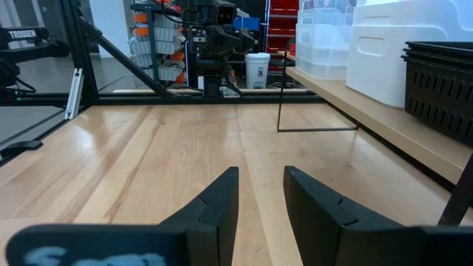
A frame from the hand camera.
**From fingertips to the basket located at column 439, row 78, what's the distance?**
That's about 7.5 in.

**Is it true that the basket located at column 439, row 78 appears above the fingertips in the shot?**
Yes.

